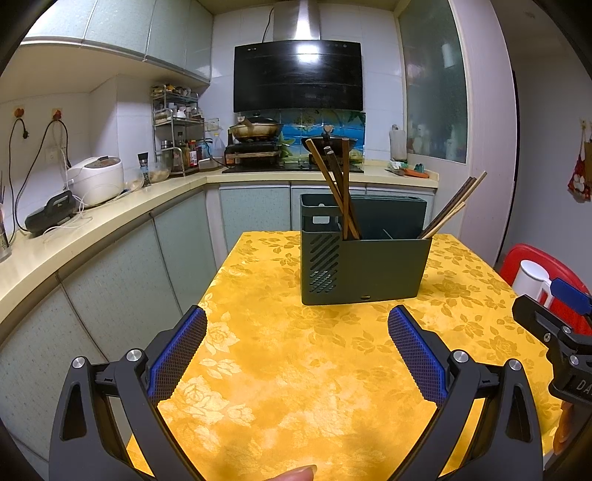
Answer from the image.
How far away from the viewer does the surface at (298, 67) sit?
Approx. 113.3 centimeters.
If I'm looking through this camera, how far away is the surface at (209, 265)?
Approx. 119.9 centimeters.
What's the camera's distance to the surface at (115, 285)?
Approx. 50.9 centimeters.
Depth estimate for the surface at (355, 324), please.
Approx. 31.8 centimeters.
Determine whether the surface at (205, 136) is positioned farther from the camera than the surface at (333, 274). Write 1 for yes and 0 for no.
1
